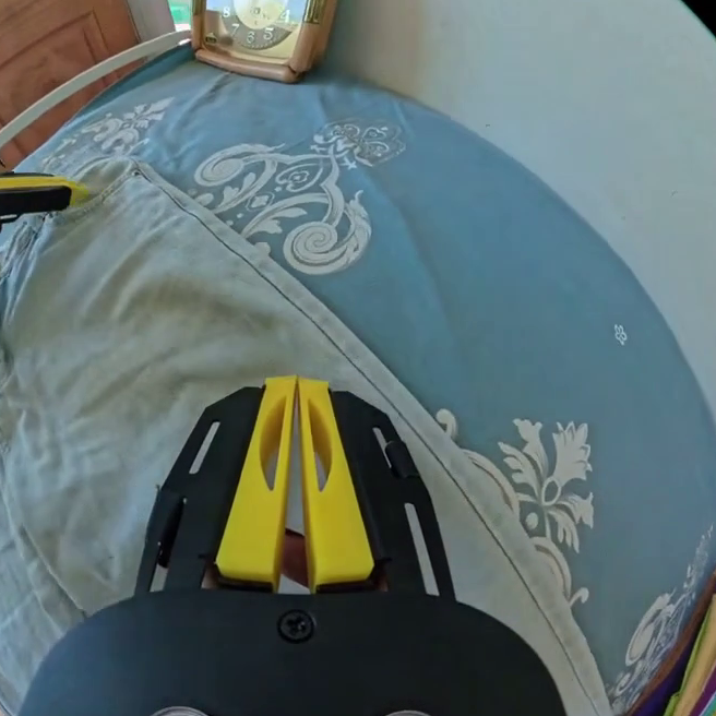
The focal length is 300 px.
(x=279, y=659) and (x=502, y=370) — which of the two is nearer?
(x=279, y=659)

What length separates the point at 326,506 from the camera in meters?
0.069

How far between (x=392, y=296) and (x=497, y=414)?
0.127 meters

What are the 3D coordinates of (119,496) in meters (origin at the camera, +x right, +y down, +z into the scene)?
(-0.178, 0.103, 0.167)

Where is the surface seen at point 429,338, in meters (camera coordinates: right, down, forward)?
(0.058, -0.016, 0.246)

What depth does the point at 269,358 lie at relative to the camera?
8.39 inches

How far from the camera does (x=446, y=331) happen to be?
0.825 ft

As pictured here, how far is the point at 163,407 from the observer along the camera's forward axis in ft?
0.646

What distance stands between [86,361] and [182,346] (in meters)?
0.101

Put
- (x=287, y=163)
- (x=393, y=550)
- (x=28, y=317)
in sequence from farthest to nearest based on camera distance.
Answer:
(x=287, y=163)
(x=28, y=317)
(x=393, y=550)

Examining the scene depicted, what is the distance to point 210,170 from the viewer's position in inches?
11.59

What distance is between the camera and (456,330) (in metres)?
0.253

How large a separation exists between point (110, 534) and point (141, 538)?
0.029 m

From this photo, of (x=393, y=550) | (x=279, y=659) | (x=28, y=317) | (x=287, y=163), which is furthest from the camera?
(x=287, y=163)

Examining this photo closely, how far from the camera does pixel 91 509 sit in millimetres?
157

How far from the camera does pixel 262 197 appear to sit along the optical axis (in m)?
0.283

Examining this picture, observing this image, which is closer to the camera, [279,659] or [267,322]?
[279,659]

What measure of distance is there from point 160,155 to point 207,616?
0.477 m

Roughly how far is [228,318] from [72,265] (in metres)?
0.193

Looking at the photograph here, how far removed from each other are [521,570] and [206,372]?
29.6 centimetres

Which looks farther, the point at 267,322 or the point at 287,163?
the point at 287,163

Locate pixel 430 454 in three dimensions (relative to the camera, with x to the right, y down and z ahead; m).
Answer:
(0.055, 0.068, 0.214)

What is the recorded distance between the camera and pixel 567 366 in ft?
0.851
